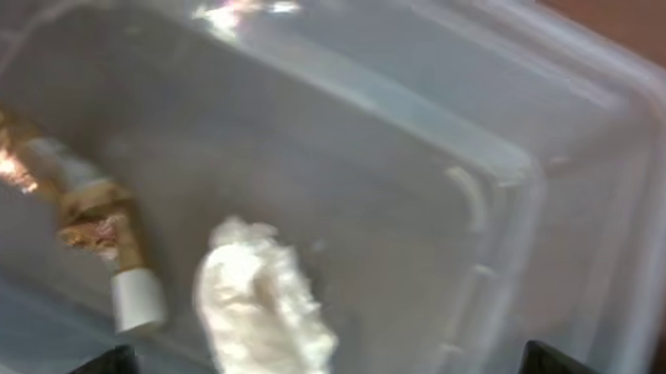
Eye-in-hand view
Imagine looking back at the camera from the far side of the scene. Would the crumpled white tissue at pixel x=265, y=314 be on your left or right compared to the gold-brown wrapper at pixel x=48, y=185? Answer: Left.
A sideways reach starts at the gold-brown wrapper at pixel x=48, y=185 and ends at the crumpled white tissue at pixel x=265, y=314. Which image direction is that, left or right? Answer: Right.
